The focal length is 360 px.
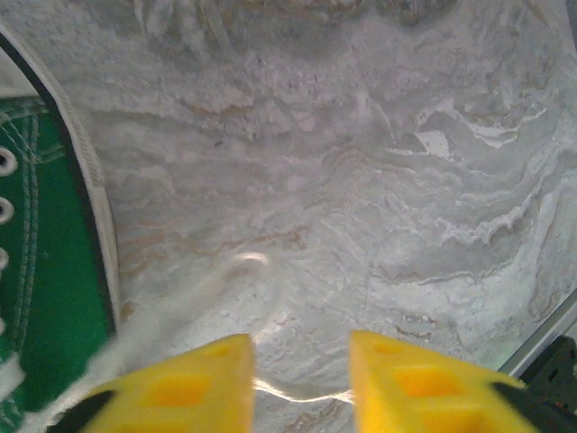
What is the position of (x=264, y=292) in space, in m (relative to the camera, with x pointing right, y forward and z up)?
(-0.016, 0.202, -0.043)

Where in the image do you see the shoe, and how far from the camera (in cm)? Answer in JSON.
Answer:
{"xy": [45, 289], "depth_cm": 13.0}

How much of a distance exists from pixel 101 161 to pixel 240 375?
13.5 centimetres

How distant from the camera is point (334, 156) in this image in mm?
223

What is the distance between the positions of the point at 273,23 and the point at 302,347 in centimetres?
19.2

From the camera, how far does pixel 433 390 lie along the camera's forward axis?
7.2cm

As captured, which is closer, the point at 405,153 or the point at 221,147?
the point at 221,147

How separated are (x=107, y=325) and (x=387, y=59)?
0.23m

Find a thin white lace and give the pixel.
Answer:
(297, 393)

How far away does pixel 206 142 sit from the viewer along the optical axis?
187 mm

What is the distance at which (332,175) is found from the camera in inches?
8.76

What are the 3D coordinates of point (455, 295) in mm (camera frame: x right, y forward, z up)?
(127, 273, -61)

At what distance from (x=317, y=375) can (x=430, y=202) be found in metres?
0.14

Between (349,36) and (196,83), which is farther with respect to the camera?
(349,36)

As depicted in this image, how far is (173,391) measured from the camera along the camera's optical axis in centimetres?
7.2

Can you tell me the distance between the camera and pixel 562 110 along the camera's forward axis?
13.39 inches

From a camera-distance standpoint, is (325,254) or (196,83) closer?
(196,83)

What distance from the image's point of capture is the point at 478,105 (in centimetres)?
28.5

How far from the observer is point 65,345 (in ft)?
0.43
